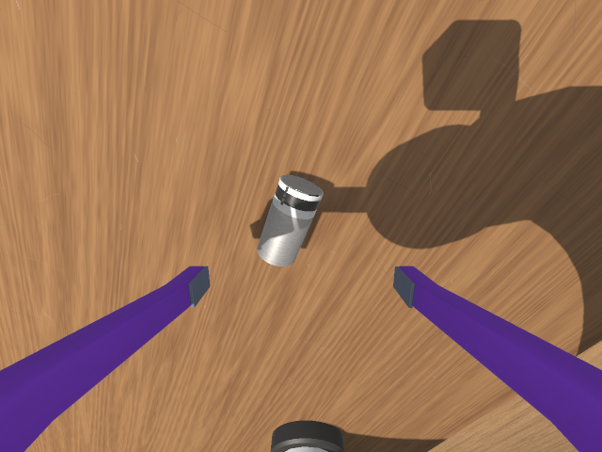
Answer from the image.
Depth reading at the battery seen at column 289, row 219?

~133 millimeters

How far is it from the battery seen at column 289, row 219 over to the point at column 223, row 449?

~376 millimeters

Estimate the camera's range to the point at column 489, row 388.

~245 millimeters

Could you check which is nearer to the camera, the point at column 396, row 208 or the point at column 223, row 449?

The point at column 396, row 208

Tell me the distance from the viewpoint to the point at column 64, row 203.

~161 millimeters

Who's closer to the camera, the point at column 556, row 180 or the point at column 376, row 63?

The point at column 376, row 63

From the camera, how far is the point at column 433, row 393?

~252 millimeters

Compute the norm of the vector from the point at column 376, row 63 to the point at column 64, row 203.

~209 millimeters

